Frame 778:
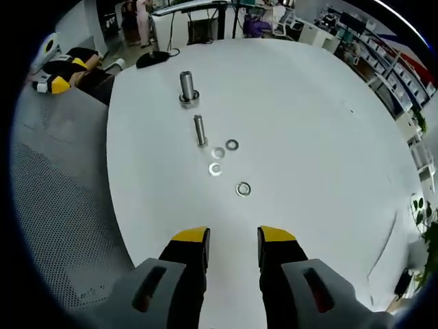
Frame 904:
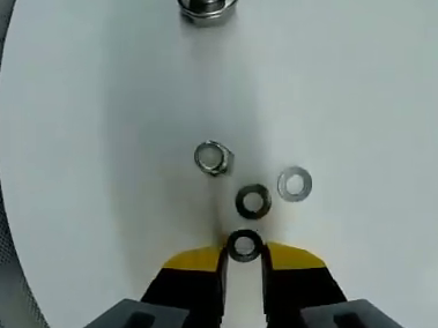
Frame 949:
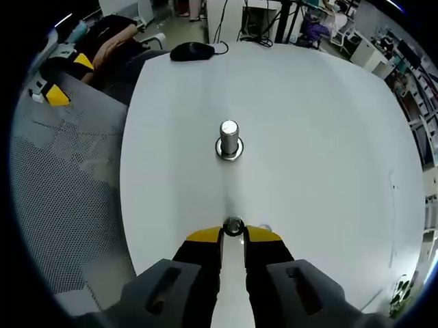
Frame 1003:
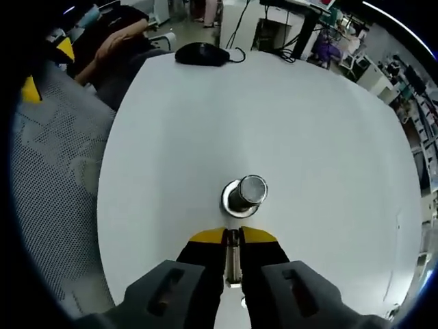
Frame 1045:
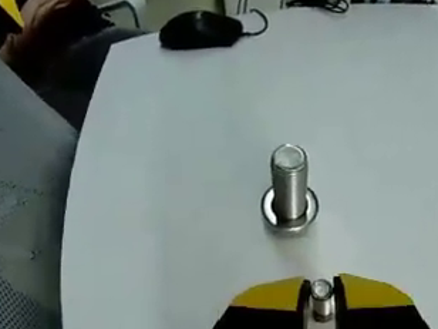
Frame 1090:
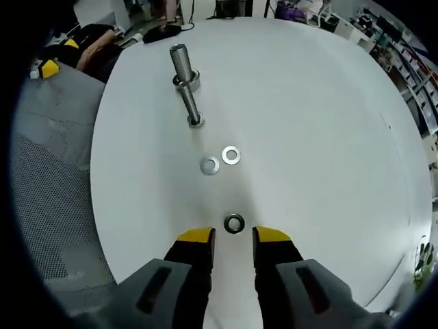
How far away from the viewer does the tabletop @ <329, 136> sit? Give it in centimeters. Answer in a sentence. In this image, the depth of the tabletop @ <329, 136> is roughly 15 cm.
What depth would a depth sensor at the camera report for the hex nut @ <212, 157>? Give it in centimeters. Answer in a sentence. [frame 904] The hex nut @ <212, 157> has a depth from the camera of 13 cm.
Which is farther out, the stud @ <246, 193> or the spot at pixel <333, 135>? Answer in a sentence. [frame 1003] Between the stud @ <246, 193> and the spot at pixel <333, 135>, the greater distance from the camera belongs to the spot at pixel <333, 135>.
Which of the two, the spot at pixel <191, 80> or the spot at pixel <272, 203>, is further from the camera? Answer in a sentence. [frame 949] Comparing the spot at pixel <191, 80> with the spot at pixel <272, 203>, the object at greater depth is the spot at pixel <191, 80>.
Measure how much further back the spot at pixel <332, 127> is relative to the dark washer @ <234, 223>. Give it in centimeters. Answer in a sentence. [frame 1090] The spot at pixel <332, 127> is farther from the camera than the dark washer @ <234, 223> by 3 cm.
